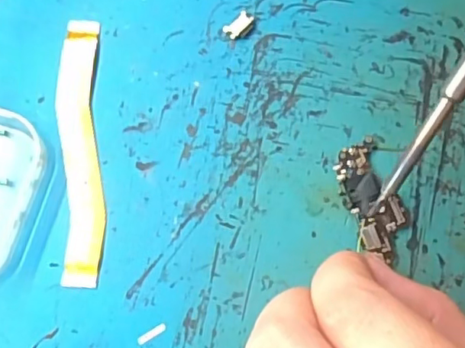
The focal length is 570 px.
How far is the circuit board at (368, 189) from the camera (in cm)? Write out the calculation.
Opposite edges: (353, 144), (392, 264)
Actual size: about 4.4 cm
Size in the image = sqrt((392 - 353)^2 + (264 - 144)^2) = 126 px
Distance = focal length * actual size / size in the image = 570 * 4.4 / 126 = 19.9 cm
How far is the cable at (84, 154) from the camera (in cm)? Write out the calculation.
Opposite edges: (76, 19), (86, 287)
Actual size: about 9.9 cm
Size in the image = sqrt((86 - 76)^2 + (287 - 19)^2) = 268 px
Distance = focal length * actual size / size in the image = 570 * 9.9 / 268 = 21.1 cm
